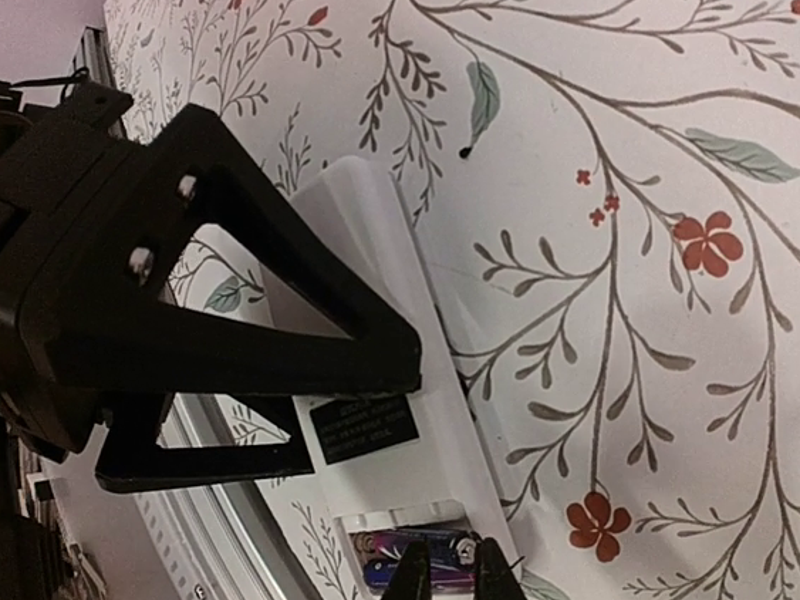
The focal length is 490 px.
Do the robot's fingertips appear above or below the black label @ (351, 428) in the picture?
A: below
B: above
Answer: A
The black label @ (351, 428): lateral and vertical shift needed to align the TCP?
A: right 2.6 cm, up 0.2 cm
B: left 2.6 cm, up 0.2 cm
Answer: B
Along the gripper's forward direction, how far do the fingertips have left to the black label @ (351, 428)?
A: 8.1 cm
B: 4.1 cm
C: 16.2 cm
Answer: B
